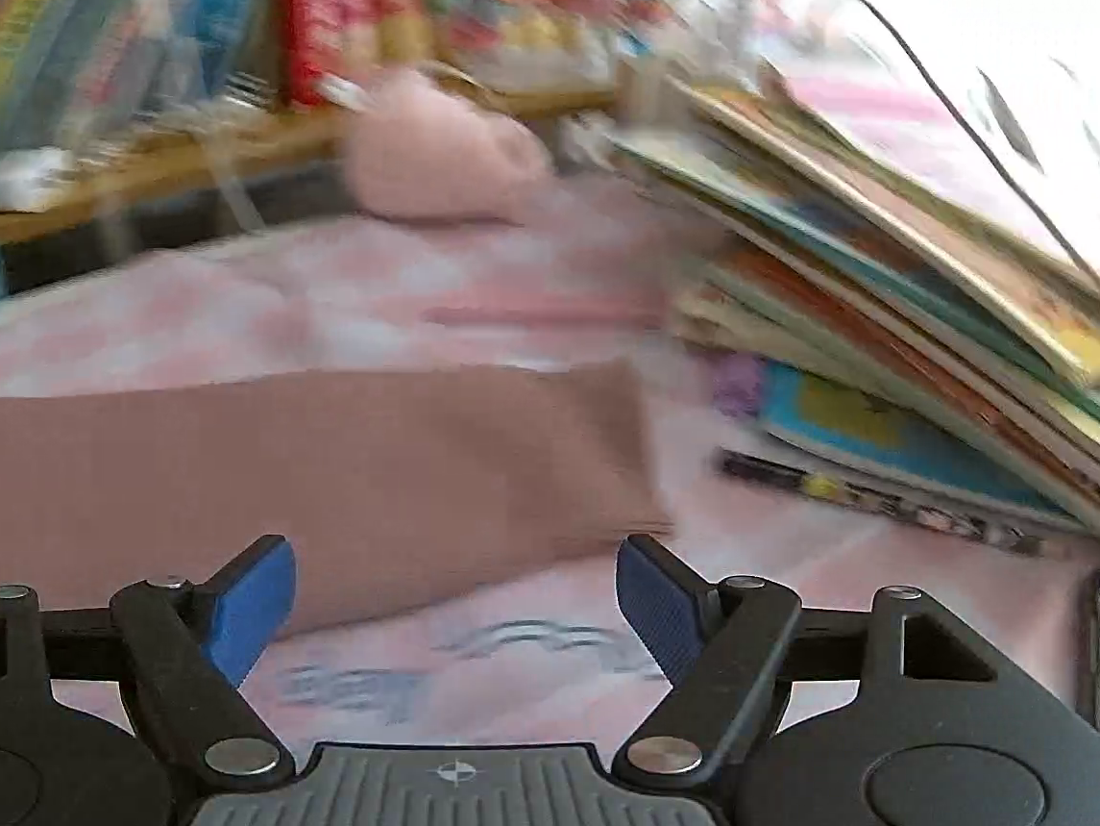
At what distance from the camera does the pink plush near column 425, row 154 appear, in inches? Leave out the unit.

14.1

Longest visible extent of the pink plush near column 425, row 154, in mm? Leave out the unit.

105

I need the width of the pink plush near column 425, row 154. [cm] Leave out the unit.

6.9

